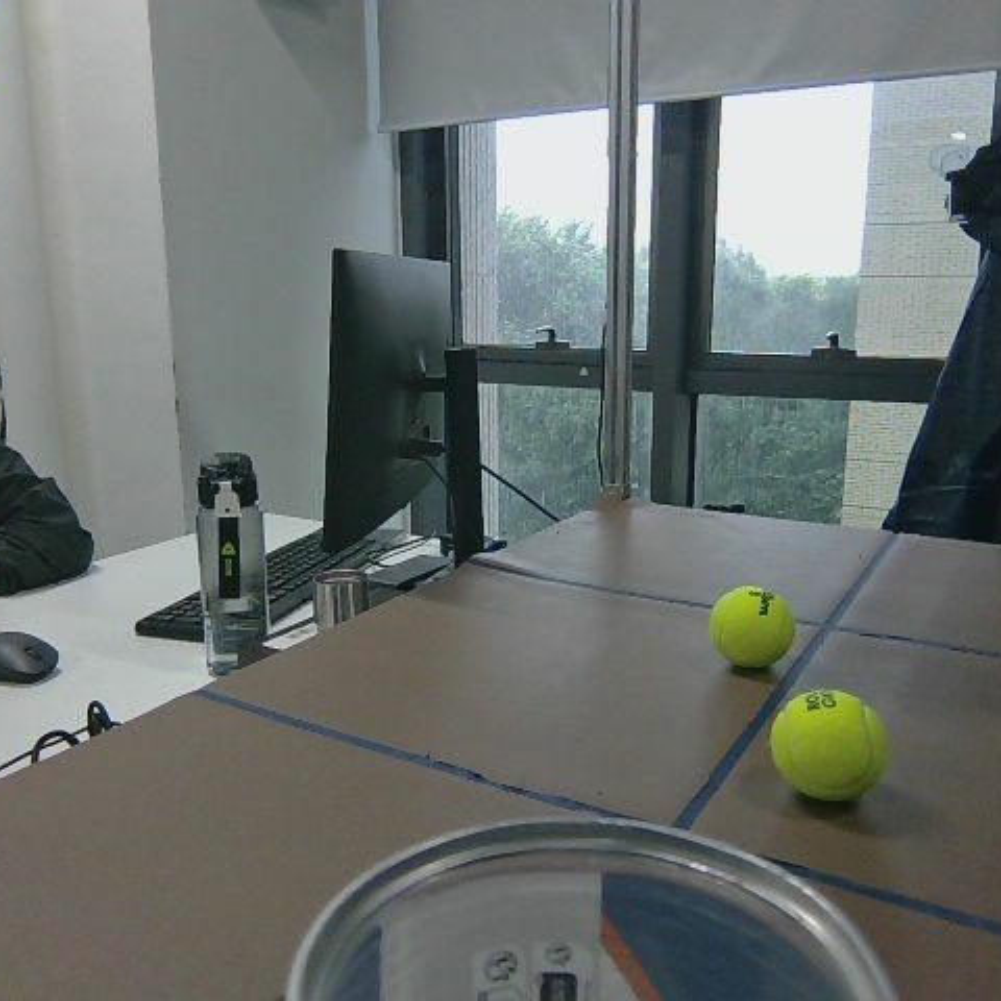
How much jaw opening does the ball located at (826, 739) require? Reply in plain English.
Looks like 6.8 centimeters.
